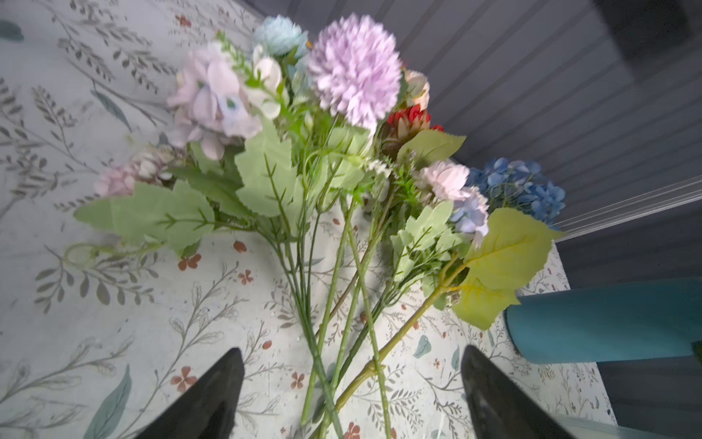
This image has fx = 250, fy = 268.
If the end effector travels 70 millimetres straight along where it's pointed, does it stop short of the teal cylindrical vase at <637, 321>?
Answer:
Yes.
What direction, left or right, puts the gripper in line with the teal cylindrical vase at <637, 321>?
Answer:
I'd say right.
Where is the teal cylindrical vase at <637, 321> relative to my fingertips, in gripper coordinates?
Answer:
It's 345 millimetres right, 145 millimetres down and 146 millimetres forward in the gripper's frame.
